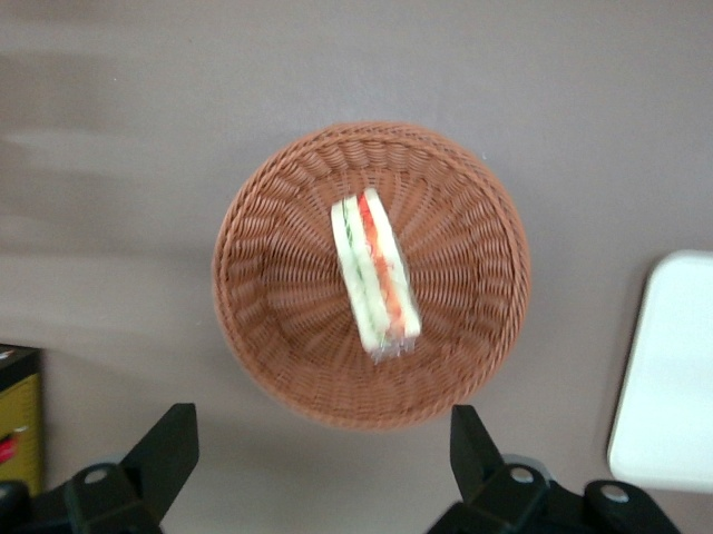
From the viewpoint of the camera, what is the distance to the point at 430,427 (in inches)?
19.19

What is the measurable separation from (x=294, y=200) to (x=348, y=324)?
0.446ft

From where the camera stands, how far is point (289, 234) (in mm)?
430

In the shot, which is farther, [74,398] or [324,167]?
[74,398]

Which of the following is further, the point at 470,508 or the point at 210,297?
the point at 210,297

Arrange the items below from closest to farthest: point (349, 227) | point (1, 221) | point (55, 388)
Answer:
point (349, 227) < point (1, 221) < point (55, 388)

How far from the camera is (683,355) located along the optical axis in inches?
18.33

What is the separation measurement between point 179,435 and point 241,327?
289 millimetres

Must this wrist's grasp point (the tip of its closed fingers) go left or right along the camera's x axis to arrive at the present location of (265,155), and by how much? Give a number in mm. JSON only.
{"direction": "left", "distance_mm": 81}

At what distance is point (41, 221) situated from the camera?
0.443 metres

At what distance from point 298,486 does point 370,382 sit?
0.544 ft

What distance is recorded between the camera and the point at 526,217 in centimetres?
43.9

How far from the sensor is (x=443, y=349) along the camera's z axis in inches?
17.76

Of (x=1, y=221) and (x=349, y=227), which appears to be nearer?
(x=349, y=227)

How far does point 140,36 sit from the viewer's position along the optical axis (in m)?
0.406

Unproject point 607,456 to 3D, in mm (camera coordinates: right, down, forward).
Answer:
(284, 211, 492)

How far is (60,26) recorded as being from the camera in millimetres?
405

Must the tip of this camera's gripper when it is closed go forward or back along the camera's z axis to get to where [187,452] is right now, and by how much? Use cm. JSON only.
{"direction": "back", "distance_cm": 2.3}

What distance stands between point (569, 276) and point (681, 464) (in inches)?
10.43

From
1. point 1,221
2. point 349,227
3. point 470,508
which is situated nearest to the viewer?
point 470,508

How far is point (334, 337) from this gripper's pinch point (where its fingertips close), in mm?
288

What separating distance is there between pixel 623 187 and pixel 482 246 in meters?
0.157

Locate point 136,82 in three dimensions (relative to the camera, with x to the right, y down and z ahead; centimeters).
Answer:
(-21.6, -18.4, 41.4)

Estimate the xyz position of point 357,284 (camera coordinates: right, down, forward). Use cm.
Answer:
(-0.2, 0.9, 35.2)

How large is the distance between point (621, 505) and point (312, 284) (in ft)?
1.197

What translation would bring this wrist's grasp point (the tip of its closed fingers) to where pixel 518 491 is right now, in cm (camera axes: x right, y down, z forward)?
(4.8, -0.3, -6.6)

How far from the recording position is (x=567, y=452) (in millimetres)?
493
